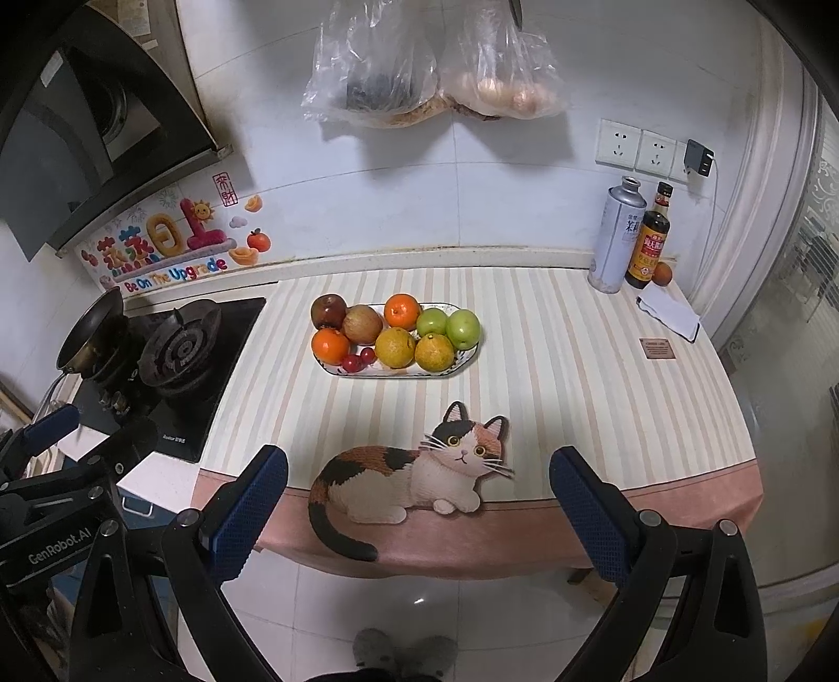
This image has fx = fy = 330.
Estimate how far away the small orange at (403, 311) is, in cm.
55.9
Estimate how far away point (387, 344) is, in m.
0.489
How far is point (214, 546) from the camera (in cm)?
6.2
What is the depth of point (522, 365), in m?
0.511
